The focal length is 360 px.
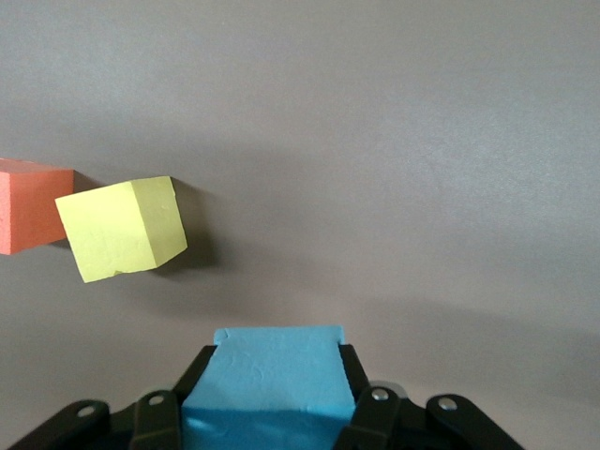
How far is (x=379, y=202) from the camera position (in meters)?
0.286

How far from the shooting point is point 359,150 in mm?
280

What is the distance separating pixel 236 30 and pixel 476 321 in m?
0.297

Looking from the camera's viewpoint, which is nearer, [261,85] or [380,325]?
[261,85]

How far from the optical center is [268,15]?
0.267 metres

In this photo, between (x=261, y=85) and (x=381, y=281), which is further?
(x=381, y=281)

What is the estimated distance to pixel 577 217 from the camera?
27.4 centimetres

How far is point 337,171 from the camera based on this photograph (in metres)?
0.284

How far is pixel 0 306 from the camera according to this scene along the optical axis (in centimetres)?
33.6

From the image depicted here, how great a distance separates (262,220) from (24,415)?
31.5 centimetres

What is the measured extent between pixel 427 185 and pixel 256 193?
0.442ft

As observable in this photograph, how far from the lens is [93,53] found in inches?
11.19

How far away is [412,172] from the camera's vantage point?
279 millimetres

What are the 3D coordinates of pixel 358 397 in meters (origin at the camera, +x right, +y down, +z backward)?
(0.018, 0.056, -0.118)

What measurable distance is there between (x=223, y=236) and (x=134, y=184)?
84mm

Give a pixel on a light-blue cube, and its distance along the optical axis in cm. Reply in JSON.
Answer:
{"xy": [270, 380], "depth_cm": 12.6}

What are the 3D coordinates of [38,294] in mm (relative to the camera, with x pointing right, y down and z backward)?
(-242, 63, -330)

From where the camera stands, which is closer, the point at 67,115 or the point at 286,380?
the point at 286,380
